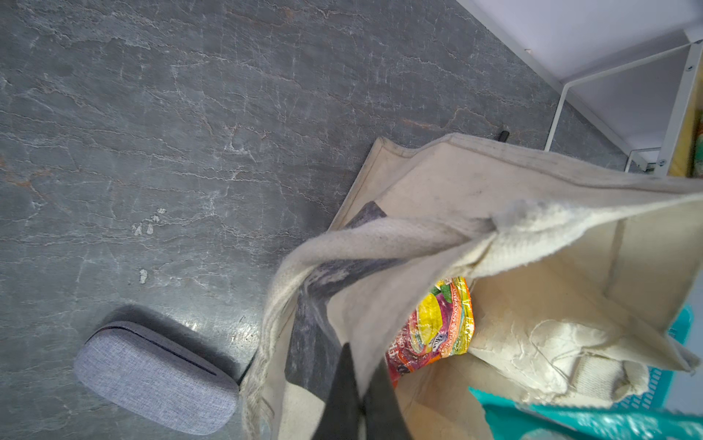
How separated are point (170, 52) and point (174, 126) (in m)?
0.070

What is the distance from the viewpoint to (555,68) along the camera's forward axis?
1.541 feet

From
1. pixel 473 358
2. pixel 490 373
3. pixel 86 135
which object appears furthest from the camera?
pixel 473 358

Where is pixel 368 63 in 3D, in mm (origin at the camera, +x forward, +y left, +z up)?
(334, -16, 193)

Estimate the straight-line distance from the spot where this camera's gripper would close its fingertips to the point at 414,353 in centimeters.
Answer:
19.9

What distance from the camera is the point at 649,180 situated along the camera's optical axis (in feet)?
0.299

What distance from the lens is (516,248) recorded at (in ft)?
0.266

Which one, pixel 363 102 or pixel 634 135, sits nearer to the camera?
pixel 363 102

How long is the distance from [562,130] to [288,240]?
55.6cm

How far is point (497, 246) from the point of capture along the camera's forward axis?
81 mm

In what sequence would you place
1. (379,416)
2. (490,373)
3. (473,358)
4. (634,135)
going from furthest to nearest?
(634,135) → (473,358) → (490,373) → (379,416)

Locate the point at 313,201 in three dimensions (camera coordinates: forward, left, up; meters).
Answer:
(0.324, 0.055, 0.019)

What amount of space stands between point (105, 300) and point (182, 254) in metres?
0.081

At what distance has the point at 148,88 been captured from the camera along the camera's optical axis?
0.254m

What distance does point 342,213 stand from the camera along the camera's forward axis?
1.107 feet

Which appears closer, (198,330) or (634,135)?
(198,330)

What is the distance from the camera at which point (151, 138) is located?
25.8cm

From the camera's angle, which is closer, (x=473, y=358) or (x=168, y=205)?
(x=168, y=205)

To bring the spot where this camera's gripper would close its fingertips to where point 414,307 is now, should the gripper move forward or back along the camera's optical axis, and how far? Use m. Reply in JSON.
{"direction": "back", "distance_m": 0.017}

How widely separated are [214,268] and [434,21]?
1.431 feet

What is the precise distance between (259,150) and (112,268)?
189 millimetres

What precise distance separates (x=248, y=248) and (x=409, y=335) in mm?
206

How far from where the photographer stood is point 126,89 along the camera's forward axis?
24.7 cm

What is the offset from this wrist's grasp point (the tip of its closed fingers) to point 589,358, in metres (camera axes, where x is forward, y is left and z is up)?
(0.119, -0.202, -0.064)

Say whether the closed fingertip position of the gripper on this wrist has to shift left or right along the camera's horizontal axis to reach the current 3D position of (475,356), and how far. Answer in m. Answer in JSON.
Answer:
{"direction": "right", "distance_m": 0.147}

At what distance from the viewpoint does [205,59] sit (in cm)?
26.9

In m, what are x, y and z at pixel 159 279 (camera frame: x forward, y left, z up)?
(0.271, 0.216, -0.065)
